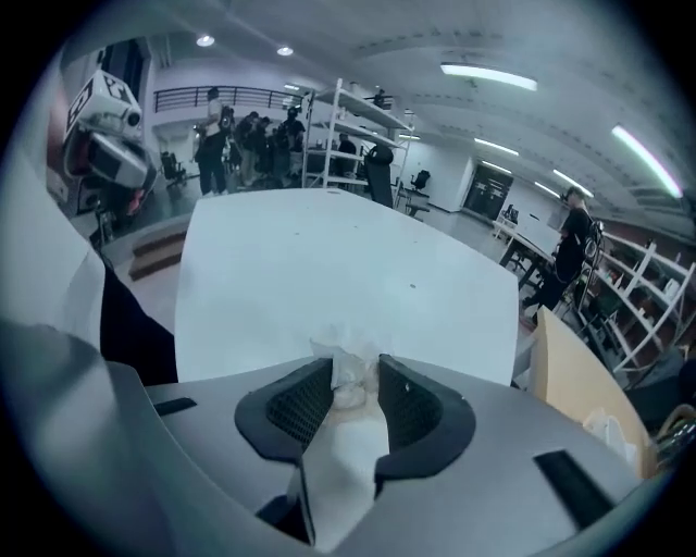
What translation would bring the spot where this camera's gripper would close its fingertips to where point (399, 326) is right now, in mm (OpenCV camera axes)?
(52, -3, 54)

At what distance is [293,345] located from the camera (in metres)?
0.13

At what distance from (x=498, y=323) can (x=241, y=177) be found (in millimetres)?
4138

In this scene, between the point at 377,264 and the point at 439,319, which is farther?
the point at 377,264

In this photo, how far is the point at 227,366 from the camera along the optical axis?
9.8 cm

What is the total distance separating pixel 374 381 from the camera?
104 mm

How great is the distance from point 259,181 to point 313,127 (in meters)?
1.60

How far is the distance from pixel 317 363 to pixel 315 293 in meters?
0.09

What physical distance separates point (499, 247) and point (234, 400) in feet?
18.06

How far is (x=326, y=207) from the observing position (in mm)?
456

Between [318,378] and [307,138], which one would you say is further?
[307,138]

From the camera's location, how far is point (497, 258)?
2.91 meters

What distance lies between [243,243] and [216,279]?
0.09 meters

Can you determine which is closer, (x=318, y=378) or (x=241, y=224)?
(x=318, y=378)

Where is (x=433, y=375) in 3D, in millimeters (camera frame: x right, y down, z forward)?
(65, 82, 119)

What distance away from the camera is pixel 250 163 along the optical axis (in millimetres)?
2579

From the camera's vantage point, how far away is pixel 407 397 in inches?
2.81

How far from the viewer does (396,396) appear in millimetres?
79

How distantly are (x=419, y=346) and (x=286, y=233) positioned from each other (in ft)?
0.90

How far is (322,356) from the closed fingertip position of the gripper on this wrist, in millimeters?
17

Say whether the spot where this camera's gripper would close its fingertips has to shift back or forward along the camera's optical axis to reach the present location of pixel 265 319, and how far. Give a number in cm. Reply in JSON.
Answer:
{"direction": "forward", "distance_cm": 3.3}

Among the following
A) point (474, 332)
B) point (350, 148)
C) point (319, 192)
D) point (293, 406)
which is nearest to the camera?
point (293, 406)

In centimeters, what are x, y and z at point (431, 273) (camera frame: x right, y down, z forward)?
(12.5, -0.7, 25.7)

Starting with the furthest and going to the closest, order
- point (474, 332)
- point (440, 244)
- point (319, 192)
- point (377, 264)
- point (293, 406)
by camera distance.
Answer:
point (319, 192), point (440, 244), point (377, 264), point (474, 332), point (293, 406)

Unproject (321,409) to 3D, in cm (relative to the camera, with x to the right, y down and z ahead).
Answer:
(-2.1, 8.1, 8.4)

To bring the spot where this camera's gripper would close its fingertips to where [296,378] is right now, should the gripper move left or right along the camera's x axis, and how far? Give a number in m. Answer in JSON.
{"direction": "left", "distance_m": 0.023}

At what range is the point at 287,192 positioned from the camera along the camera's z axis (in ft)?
1.86
